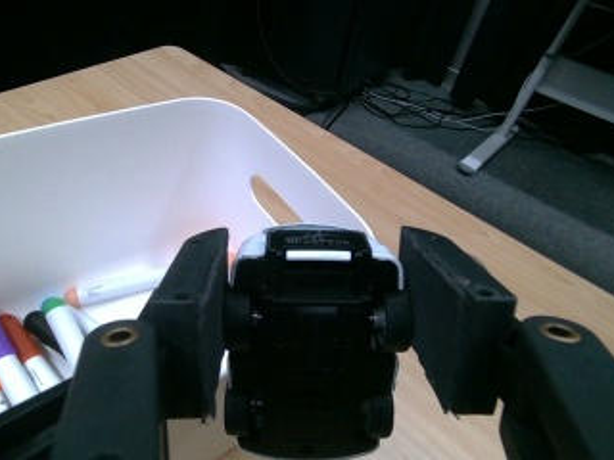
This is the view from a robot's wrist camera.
Please report the distance between the lens and the small black toy car @ (309, 336). Give it in cm. -> roughly 8.9 centimeters
What's nearer the camera in this picture, point (116, 250) or point (39, 416)? -> point (39, 416)
Hey, which is nearer the camera, point (543, 163) or point (294, 391)? -> point (294, 391)
What's the straight distance from point (277, 342) over to the small black toy car @ (309, 336)? Give it in cm. -> roughly 0.7 centimeters
Tell me the distance from the viewpoint to point (586, 154). Give it in cm. -> roughly 197.0 centimeters
How far is point (39, 416) from point (116, 250)? Give it in cm. -> roughly 28.3 centimeters
